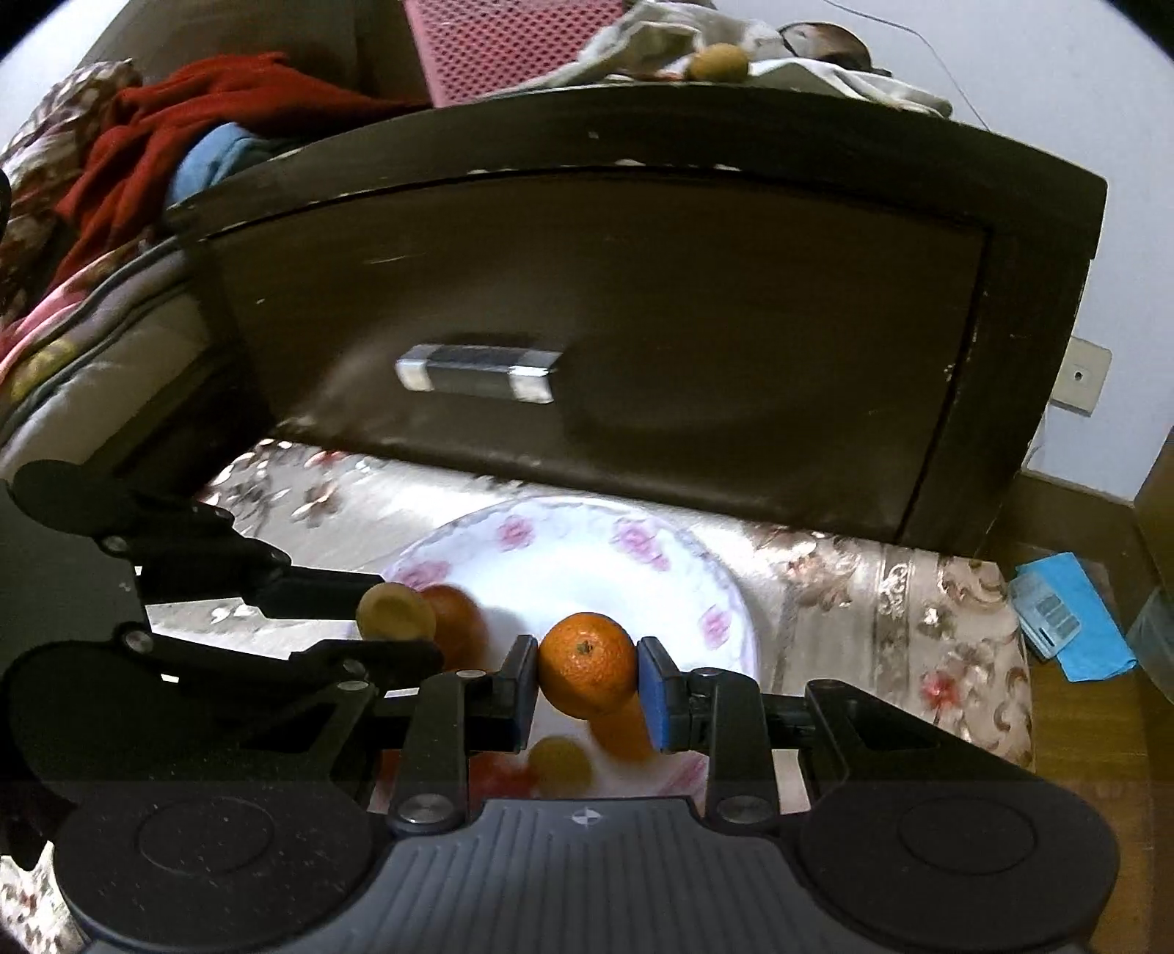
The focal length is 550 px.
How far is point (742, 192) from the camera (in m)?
0.17
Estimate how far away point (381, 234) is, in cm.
23.5
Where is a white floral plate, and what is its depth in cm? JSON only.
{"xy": [536, 561], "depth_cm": 26.7}
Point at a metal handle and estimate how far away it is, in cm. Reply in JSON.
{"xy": [458, 369], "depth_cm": 25.7}
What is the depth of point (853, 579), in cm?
24.2
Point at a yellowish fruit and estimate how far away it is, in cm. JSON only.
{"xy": [393, 610], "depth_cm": 17.7}
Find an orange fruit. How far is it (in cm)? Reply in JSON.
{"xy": [588, 654], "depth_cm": 12.8}
